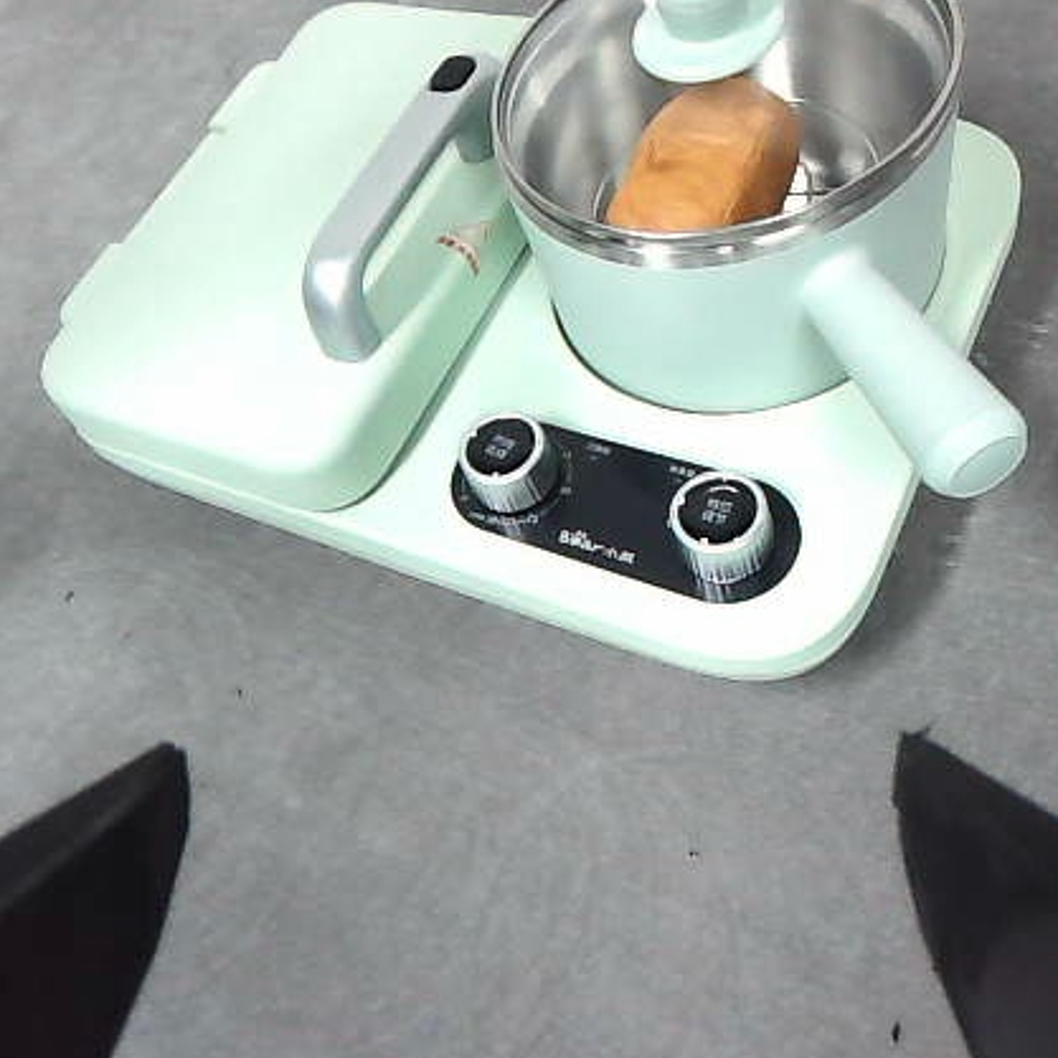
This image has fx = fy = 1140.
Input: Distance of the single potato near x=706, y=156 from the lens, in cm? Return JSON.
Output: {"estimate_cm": 37.4}
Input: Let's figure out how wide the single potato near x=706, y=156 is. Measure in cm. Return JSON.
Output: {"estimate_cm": 5.2}
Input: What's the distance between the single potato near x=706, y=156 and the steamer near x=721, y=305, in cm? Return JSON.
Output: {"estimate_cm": 5.0}
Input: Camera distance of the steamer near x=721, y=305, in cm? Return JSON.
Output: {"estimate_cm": 36.8}
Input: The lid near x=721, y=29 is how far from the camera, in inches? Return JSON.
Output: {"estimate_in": 13.9}
